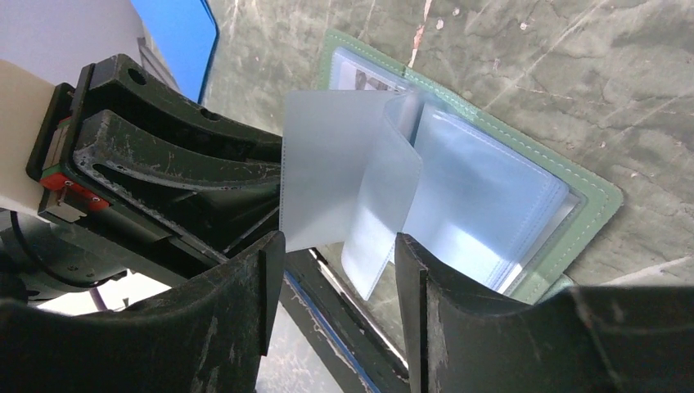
Prompt: please estimate depth for point column 362, row 37
Response: Maybe 18.4 cm.

Prompt: From the camera, how far is point column 30, row 290?
Response: I'd say 15.4 cm.

Prompt: How much distance separates the camera from point column 606, row 201?
Response: Maybe 11.8 cm.

Prompt: Say which is nearer to the lens: point column 22, row 32 or point column 670, row 289.
Response: Point column 670, row 289 is the nearer one.

